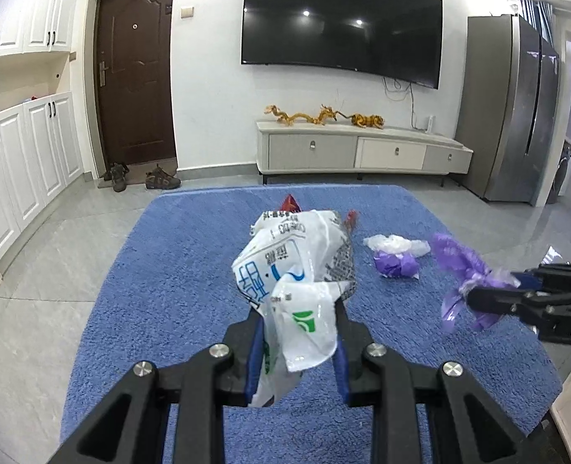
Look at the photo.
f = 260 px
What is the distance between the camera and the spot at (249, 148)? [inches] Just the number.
70.6
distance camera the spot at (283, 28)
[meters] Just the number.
1.275
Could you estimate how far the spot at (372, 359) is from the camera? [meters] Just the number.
0.076
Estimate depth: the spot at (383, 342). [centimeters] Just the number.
25.1
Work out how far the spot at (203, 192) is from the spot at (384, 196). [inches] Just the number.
16.1
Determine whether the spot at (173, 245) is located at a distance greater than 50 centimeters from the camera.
no
